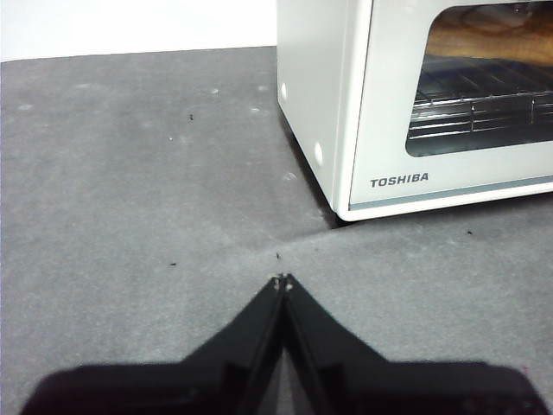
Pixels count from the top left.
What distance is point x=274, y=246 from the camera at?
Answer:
287 mm
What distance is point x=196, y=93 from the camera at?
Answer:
518 mm
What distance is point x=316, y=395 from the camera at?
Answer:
73 mm
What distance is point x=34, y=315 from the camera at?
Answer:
243 mm
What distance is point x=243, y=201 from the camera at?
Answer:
331 mm
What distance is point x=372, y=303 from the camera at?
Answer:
246 mm
